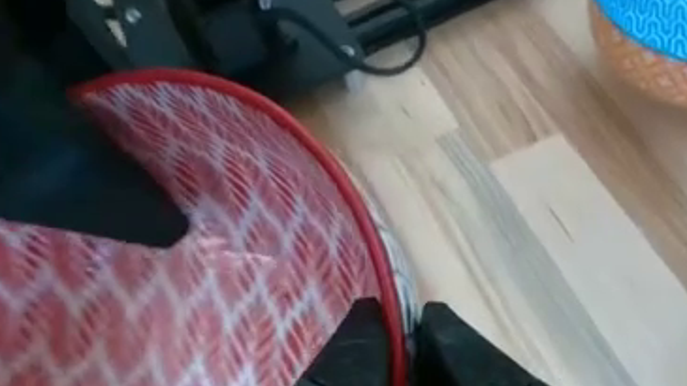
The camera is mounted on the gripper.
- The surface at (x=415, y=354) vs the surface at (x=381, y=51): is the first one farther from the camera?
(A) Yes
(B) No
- B
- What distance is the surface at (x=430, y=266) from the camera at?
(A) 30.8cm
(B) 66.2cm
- A
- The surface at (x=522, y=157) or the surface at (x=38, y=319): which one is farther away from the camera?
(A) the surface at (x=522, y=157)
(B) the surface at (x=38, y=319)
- A
